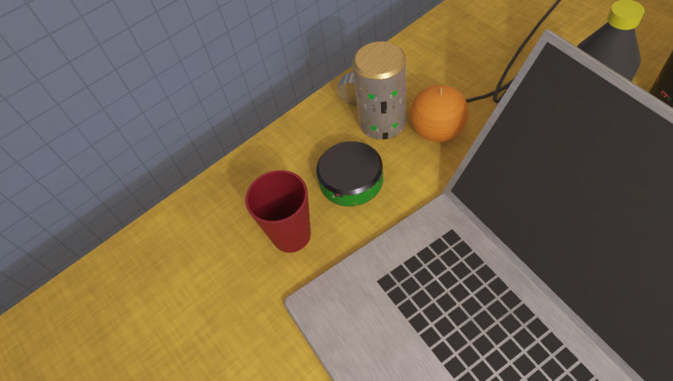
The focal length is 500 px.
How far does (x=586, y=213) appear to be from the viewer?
1.615 ft

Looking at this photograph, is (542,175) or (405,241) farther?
(405,241)

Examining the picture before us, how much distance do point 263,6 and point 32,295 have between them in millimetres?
562

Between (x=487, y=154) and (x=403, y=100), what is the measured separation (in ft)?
0.460

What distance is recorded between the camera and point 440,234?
0.591 meters

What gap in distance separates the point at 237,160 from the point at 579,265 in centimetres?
44.9

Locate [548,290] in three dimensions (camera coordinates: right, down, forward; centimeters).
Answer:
(22.7, 10.7, 53.4)

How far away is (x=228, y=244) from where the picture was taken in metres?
0.630

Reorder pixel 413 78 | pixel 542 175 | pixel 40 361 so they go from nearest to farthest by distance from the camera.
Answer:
1. pixel 542 175
2. pixel 40 361
3. pixel 413 78

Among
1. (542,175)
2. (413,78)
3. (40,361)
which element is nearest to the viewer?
(542,175)

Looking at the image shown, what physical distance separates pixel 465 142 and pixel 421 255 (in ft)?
0.617

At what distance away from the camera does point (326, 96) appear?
2.472 ft

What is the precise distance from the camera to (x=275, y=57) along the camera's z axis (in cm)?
94.5

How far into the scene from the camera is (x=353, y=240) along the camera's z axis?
0.614m

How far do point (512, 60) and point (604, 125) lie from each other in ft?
1.005

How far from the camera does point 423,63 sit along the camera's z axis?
769 mm

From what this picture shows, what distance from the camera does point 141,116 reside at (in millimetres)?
821

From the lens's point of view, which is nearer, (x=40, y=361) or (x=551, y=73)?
(x=551, y=73)

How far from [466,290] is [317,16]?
62.6 centimetres

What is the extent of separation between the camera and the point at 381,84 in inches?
23.74

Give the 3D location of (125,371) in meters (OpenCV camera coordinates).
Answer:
(-0.234, 0.201, 0.555)

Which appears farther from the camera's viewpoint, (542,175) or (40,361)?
(40,361)

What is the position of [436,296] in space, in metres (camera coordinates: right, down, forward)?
(0.110, 0.116, 0.549)
